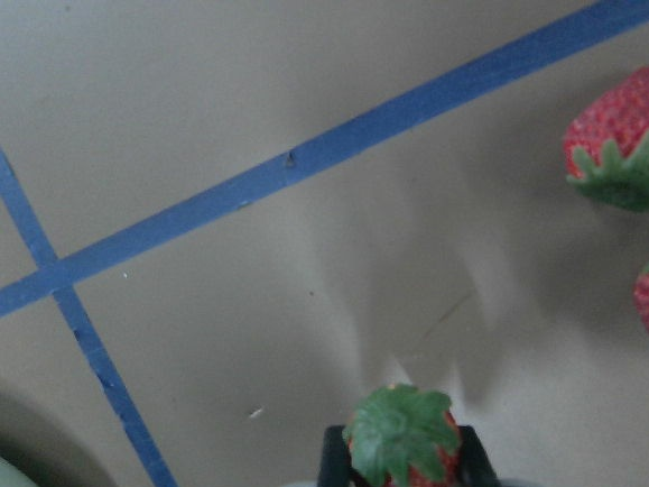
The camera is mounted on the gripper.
How far are the pincers' tips from the held strawberry at <400, 449>?
Options: 1.7 centimeters | 3.5 centimeters | 2.5 centimeters | 5.0 centimeters
Answer: 3.5 centimeters
